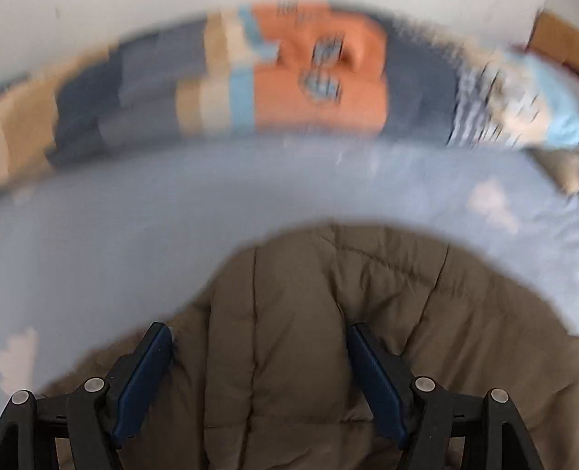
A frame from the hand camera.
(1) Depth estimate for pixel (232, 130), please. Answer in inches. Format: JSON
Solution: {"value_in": 13.0}
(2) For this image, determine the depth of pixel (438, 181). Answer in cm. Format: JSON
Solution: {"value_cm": 34.0}
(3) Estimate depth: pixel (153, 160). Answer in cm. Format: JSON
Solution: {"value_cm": 33.0}
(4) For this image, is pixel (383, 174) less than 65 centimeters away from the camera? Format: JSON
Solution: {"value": true}
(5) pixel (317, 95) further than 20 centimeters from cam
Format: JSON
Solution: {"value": true}
